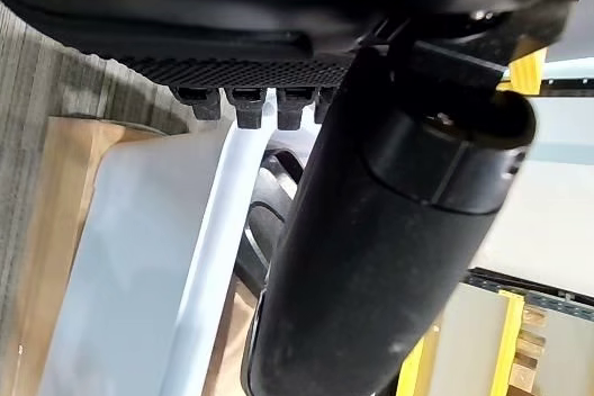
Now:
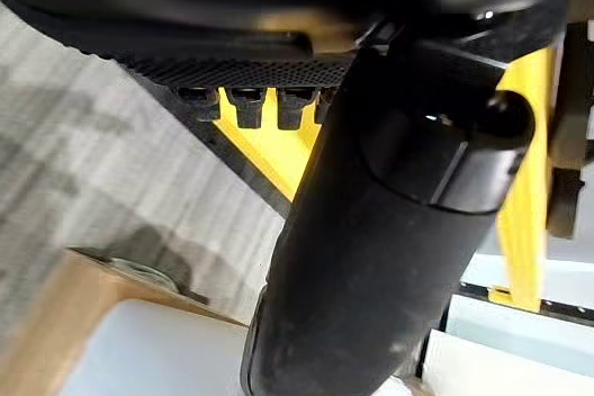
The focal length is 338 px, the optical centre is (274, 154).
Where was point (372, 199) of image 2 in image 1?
on the gripper
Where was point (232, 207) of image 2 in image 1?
hidden
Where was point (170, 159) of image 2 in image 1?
hidden
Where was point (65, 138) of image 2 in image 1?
hidden
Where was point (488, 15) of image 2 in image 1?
on the gripper
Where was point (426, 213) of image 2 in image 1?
on the gripper
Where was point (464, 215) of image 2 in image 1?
on the gripper
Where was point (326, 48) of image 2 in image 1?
on the gripper
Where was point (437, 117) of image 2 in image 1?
on the gripper
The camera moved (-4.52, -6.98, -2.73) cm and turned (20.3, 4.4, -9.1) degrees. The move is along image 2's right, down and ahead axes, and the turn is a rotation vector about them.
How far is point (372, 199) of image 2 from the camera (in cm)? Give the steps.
Same point in image 1: it moves with the camera, so can't triangulate
Estimated depth ~ 6.0 cm
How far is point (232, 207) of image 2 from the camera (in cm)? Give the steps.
Same point in image 1: hidden, so can't triangulate
Estimated depth ~ 81.9 cm
